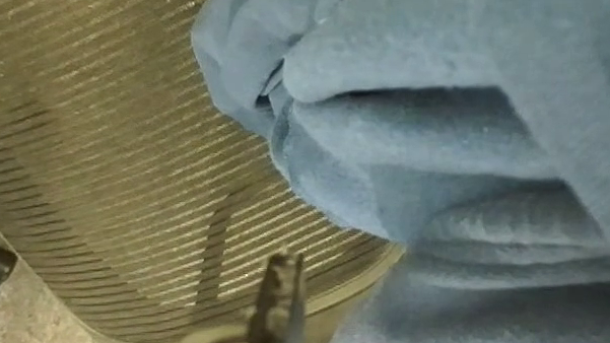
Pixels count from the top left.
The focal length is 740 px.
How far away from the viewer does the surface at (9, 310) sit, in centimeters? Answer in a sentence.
Along the camera's viewing axis, the surface at (9, 310) is 141.2 cm out.
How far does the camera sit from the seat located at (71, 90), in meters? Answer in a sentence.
The camera is separated from the seat located at (71, 90) by 0.660 m.
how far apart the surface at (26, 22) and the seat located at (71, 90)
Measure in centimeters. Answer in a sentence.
The vector from the surface at (26, 22) to the seat located at (71, 90) has a length of 6.7 cm.
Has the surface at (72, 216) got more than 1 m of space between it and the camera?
no
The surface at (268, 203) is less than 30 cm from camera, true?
no
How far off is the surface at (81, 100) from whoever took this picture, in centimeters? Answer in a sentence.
The surface at (81, 100) appears at a camera distance of 66.4 cm.
